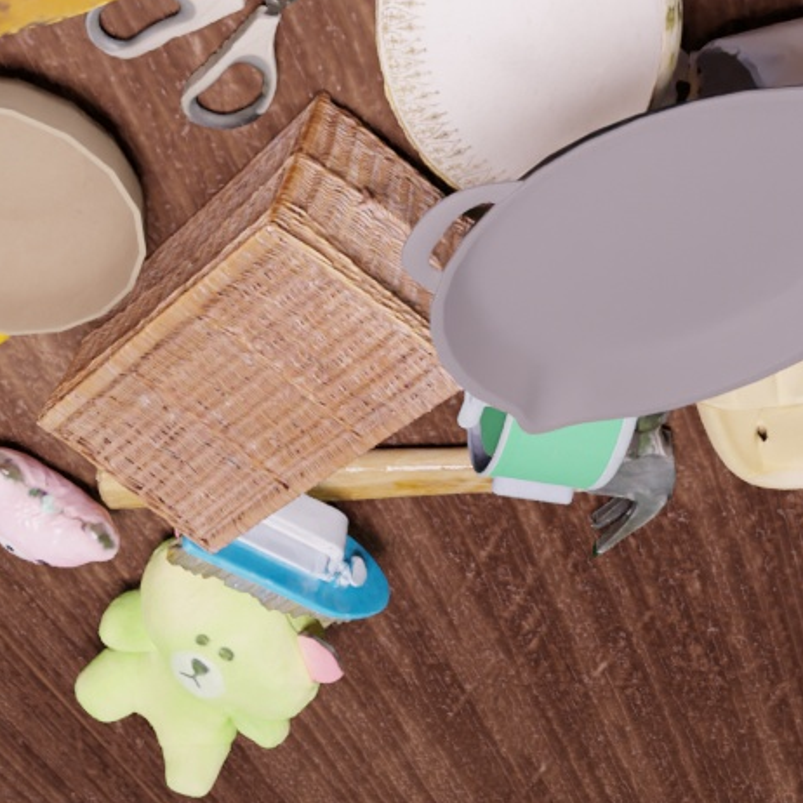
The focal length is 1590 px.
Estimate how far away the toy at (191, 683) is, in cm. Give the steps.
Edges: (120, 595), (284, 741)
True span ≈ 14.0 cm
Span in the image = √((284 - 120)² + (741 - 595)²) = 220 px
Distance from the camera = focal length · true span / span in the image = 1590 · 14.0 / 220 = 101.2 cm
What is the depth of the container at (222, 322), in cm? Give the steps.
Edges: (125, 491), (440, 188)
True span ≈ 20.5 cm
Span in the image = √((440 - 125)² + (491 - 188)²) = 437 px
Distance from the camera = focal length · true span / span in the image = 1590 · 20.5 / 437 = 74.6 cm
